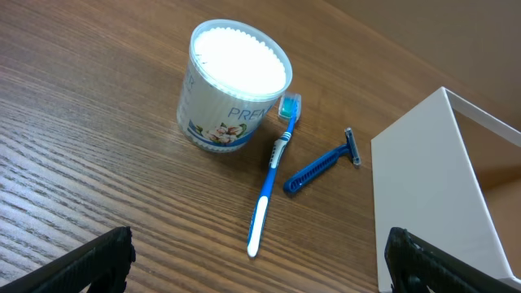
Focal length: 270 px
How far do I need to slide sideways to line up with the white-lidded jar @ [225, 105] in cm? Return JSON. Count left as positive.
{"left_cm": 2.5}

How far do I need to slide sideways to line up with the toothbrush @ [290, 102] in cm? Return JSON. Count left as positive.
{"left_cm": -3.3}

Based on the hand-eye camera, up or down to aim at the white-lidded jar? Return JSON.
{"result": "up"}

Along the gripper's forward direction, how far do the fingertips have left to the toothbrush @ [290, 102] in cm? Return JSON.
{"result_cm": 22.7}

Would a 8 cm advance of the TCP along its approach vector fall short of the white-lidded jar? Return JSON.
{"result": true}

